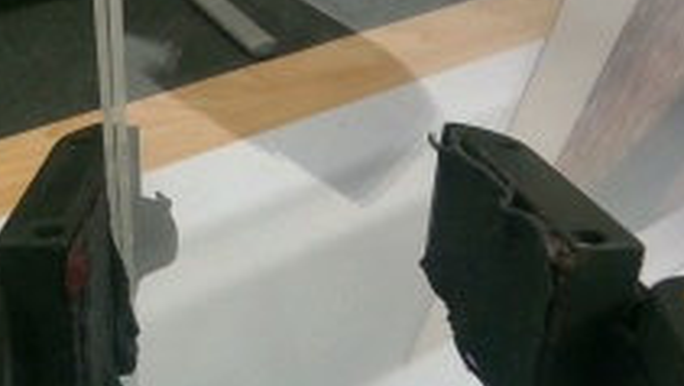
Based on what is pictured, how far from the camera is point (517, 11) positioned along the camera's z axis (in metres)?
0.13

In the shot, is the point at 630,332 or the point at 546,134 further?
the point at 546,134

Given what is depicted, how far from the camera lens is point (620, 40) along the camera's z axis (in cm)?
17.3

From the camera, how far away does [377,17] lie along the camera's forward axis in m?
0.10

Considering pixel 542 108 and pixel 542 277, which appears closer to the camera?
pixel 542 277

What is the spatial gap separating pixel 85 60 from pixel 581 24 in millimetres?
1550

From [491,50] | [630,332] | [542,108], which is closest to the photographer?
[630,332]

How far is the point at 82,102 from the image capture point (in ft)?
4.63

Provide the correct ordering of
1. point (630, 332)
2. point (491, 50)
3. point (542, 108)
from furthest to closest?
point (542, 108), point (491, 50), point (630, 332)

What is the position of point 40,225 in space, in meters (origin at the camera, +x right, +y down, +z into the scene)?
(-0.032, 0.004, 0.072)

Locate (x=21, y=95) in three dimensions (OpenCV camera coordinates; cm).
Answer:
(-67.8, -20.5, 139.7)

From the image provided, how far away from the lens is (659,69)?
196 mm

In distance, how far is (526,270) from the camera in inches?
3.26

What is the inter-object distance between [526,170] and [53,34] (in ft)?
5.62

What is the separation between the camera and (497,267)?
0.09 m

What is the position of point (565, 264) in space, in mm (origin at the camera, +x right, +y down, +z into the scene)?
(22, 7, 77)

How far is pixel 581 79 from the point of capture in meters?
0.17

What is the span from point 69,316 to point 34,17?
1.80 m

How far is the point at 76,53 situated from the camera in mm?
1550

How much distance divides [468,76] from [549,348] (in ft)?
0.21

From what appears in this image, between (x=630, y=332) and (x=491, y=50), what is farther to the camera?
(x=491, y=50)
